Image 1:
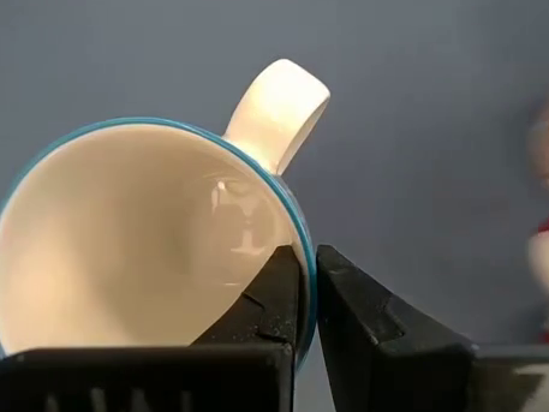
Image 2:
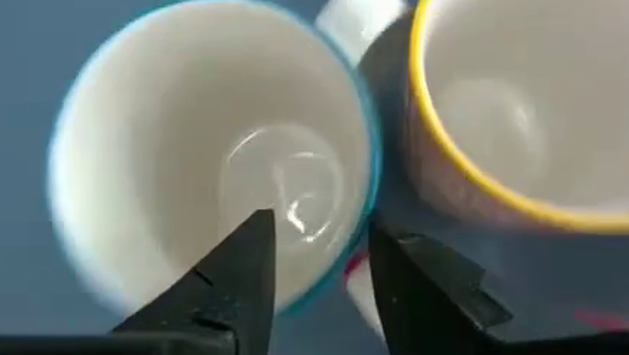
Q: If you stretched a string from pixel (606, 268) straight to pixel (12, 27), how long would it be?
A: 317mm
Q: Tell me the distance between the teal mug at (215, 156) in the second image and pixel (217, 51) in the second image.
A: 41mm
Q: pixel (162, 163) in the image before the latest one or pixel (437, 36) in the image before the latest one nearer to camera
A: pixel (162, 163) in the image before the latest one
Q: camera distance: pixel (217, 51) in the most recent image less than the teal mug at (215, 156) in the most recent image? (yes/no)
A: yes
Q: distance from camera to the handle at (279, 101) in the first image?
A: 106mm
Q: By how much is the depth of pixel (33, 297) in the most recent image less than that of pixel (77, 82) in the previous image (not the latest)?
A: 46mm
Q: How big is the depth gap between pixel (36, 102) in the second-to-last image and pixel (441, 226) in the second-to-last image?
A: 63mm
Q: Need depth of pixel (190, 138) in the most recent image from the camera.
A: 149mm
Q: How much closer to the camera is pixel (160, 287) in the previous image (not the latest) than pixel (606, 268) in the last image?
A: 87mm
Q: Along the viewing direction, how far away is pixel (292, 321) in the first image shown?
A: 67mm
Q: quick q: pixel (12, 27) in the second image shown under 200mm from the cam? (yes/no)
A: no
